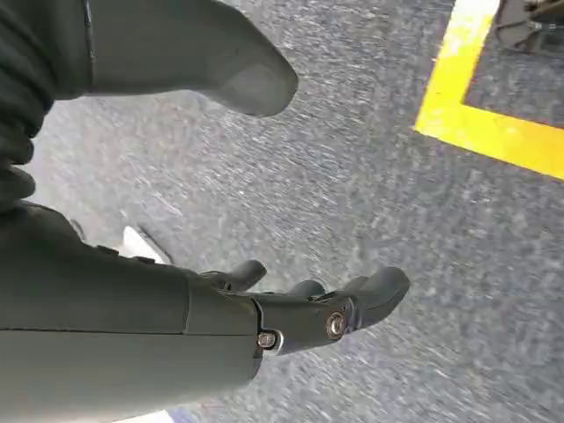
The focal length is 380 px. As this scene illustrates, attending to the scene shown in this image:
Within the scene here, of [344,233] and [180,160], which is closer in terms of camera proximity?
[344,233]

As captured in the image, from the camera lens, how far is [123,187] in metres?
1.409

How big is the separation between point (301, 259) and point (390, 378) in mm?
298

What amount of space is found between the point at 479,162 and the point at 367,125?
0.695 ft

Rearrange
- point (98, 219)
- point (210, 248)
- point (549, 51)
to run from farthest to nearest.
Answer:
point (98, 219)
point (210, 248)
point (549, 51)

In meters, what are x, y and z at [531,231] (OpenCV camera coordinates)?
(0.359, 0.029, 0.524)

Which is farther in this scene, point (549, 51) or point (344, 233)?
point (344, 233)

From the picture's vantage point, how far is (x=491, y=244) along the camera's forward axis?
22.24 inches

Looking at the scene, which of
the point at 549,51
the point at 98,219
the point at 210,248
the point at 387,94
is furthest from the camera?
the point at 98,219

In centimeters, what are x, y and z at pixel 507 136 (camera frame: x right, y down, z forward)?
(32.7, -11.0, 53.5)

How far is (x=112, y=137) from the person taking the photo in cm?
143.2

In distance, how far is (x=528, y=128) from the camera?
515 millimetres

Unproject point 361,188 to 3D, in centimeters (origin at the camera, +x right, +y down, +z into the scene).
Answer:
(15.2, -4.4, 71.6)

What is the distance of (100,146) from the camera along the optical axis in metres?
1.504

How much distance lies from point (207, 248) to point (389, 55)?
69.8 cm

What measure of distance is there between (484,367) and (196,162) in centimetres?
84.3

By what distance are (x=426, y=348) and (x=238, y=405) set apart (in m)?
0.637

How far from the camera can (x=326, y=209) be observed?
2.558 feet

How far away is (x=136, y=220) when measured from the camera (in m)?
1.373

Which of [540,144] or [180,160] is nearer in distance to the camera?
[540,144]

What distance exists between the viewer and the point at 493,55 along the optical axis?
1.758 feet

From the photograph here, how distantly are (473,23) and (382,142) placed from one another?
0.745 ft

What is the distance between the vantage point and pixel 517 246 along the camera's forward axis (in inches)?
21.24
